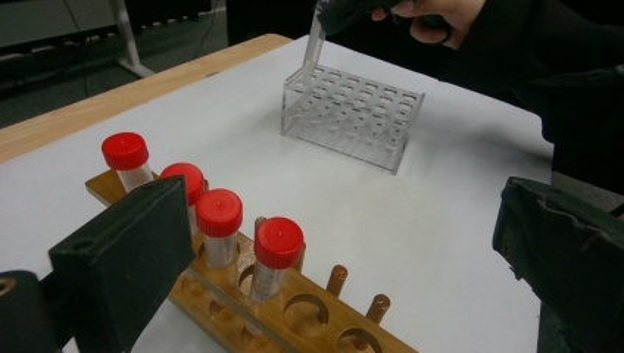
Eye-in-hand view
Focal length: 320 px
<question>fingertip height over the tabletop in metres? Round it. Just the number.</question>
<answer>0.16</answer>
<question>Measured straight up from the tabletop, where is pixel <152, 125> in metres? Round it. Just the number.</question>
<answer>0.00</answer>
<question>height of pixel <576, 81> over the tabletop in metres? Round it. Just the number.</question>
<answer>0.13</answer>
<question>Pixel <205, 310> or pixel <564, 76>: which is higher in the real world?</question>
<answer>pixel <564, 76></answer>
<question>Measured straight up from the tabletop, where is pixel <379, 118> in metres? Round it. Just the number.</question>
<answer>0.06</answer>
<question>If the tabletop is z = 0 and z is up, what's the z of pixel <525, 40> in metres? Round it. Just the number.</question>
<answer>0.15</answer>
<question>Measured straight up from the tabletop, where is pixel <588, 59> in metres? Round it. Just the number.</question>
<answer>0.15</answer>
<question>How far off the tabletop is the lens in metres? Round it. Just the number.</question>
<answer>0.24</answer>
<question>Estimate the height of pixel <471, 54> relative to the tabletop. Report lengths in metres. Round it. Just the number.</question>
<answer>0.13</answer>
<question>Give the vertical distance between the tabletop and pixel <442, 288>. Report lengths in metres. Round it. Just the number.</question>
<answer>0.00</answer>
